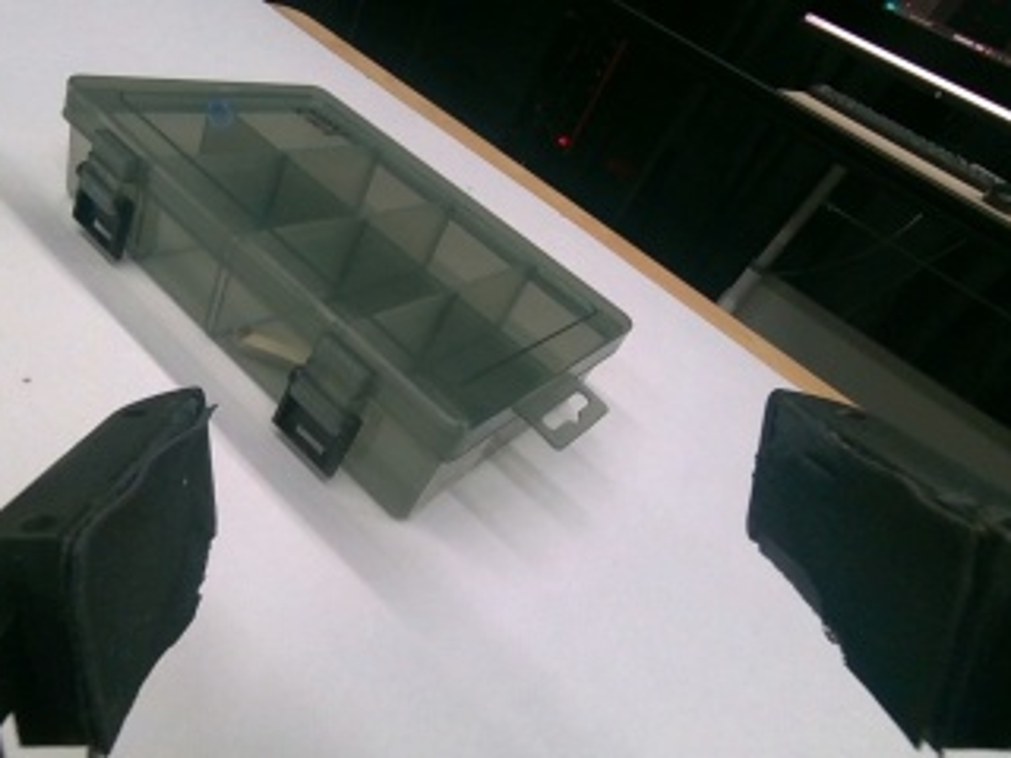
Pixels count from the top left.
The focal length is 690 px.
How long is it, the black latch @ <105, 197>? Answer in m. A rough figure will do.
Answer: 0.04 m
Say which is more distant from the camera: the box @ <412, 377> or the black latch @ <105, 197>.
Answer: the black latch
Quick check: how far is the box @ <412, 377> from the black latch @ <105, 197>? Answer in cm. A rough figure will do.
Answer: 13 cm
